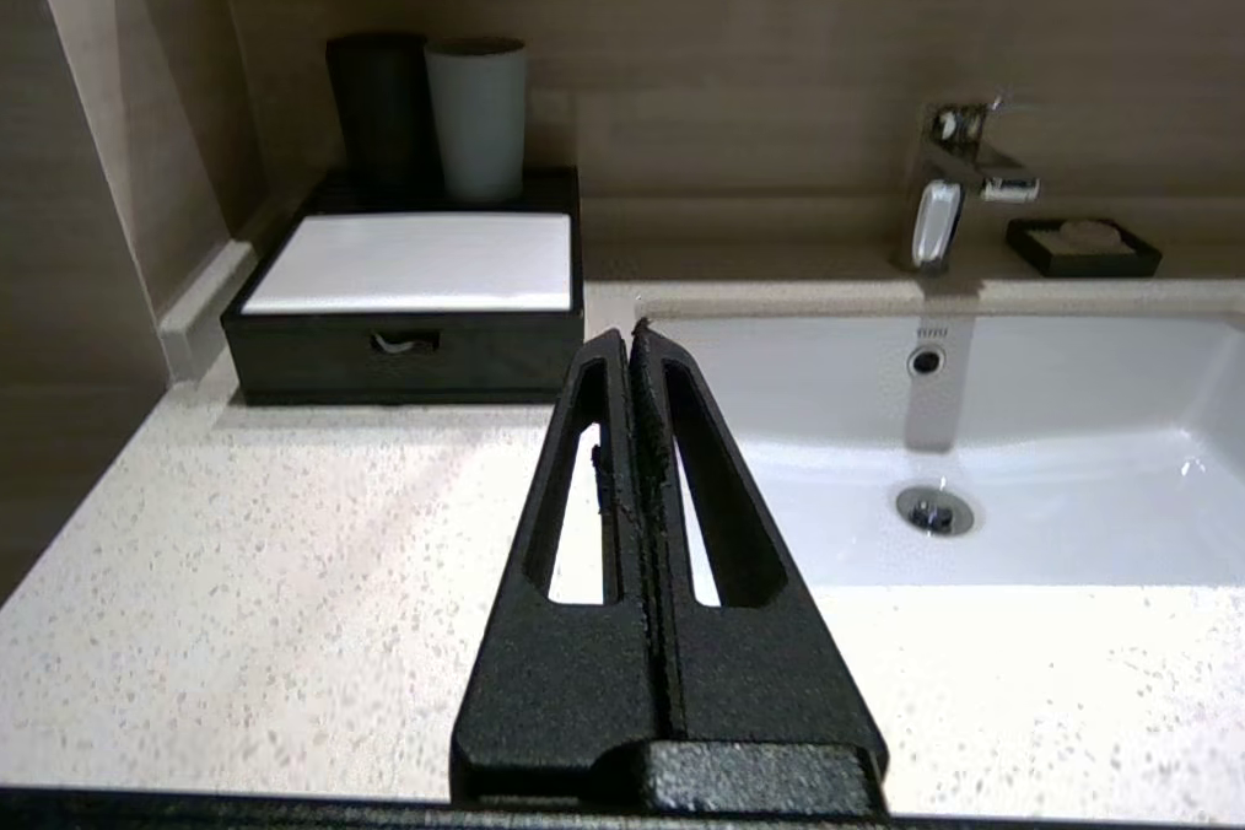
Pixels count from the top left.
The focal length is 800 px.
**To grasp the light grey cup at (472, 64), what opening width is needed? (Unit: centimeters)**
6.5 centimeters.

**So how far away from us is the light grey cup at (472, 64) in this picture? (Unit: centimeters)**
54.5 centimeters.

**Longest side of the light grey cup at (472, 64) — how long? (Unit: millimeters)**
122 millimeters.

